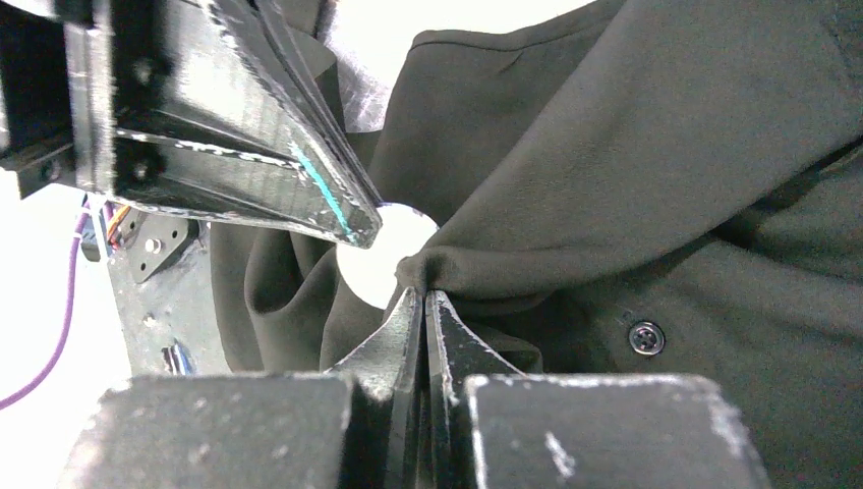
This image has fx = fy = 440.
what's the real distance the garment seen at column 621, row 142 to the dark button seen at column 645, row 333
0.072m
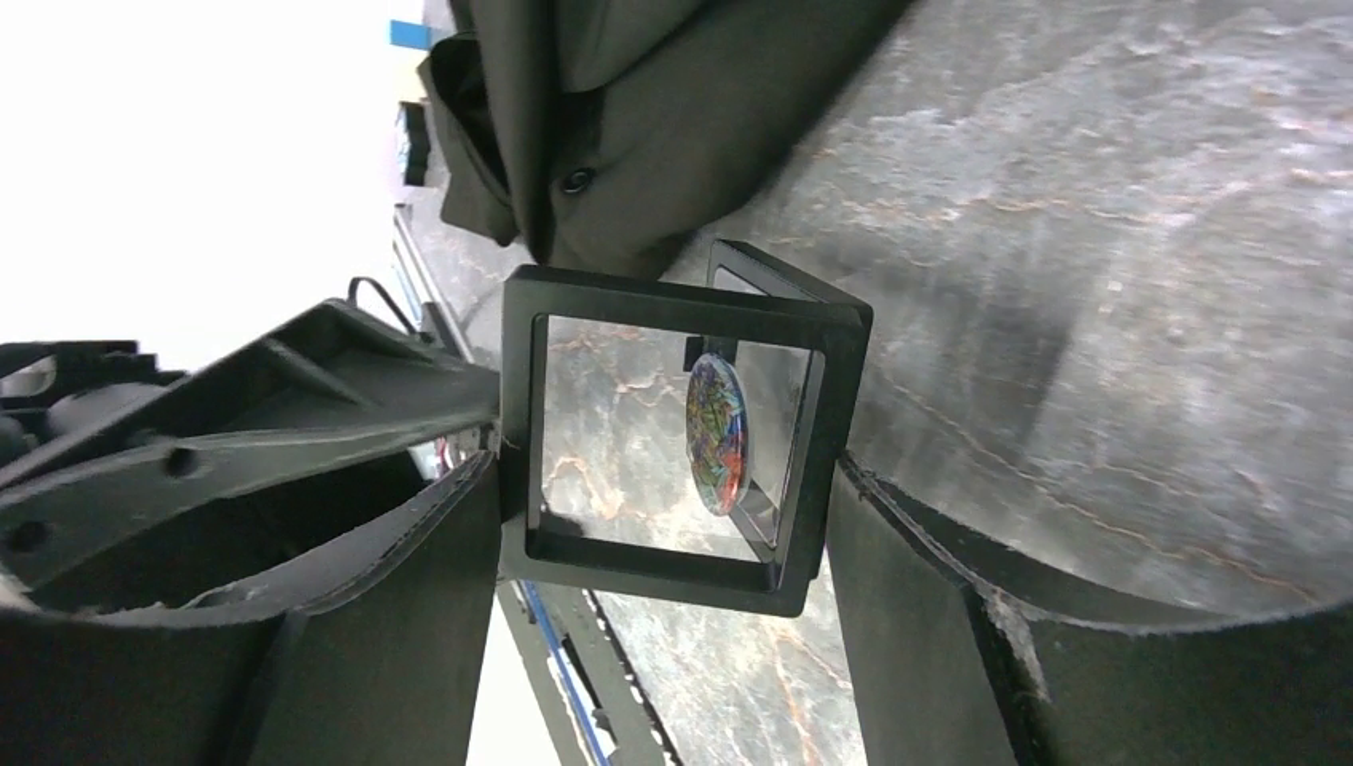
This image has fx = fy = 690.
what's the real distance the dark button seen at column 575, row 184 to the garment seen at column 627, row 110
0.042m
